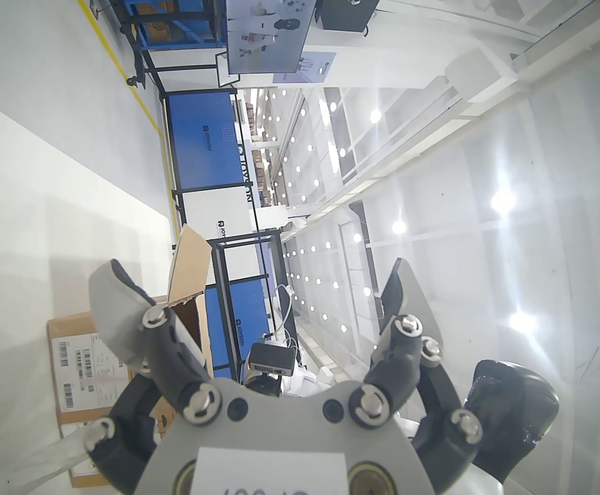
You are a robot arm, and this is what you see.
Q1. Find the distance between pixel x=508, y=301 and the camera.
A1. Close to 3560 mm.

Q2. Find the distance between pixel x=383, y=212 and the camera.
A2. Close to 5173 mm.

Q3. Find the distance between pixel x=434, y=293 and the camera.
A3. Close to 4394 mm.

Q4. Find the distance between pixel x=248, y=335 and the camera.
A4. Close to 3181 mm.

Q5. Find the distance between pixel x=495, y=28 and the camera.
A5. Close to 3158 mm.

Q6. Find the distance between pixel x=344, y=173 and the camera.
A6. Close to 5465 mm.

